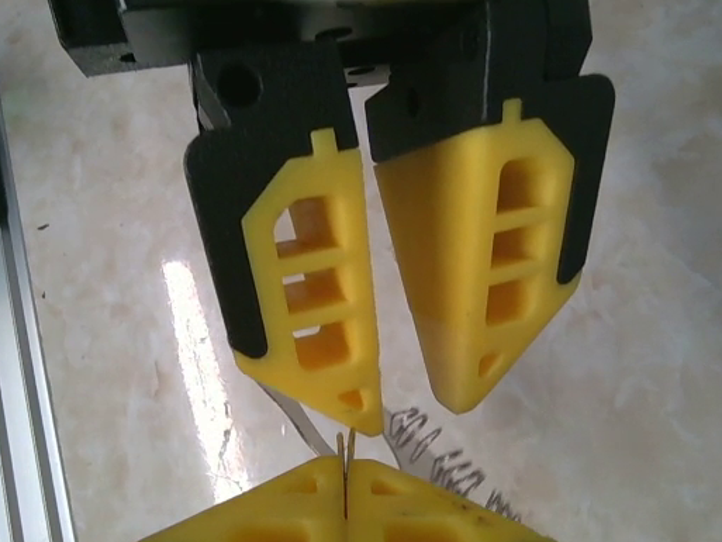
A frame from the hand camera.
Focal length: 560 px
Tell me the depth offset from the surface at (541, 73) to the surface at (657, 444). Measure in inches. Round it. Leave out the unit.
9
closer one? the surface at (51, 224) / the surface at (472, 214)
surface at (472, 214)
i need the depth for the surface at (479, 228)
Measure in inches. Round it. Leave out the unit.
4
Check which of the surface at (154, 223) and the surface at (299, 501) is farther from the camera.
surface at (154, 223)
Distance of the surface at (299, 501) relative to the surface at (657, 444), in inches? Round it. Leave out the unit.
12
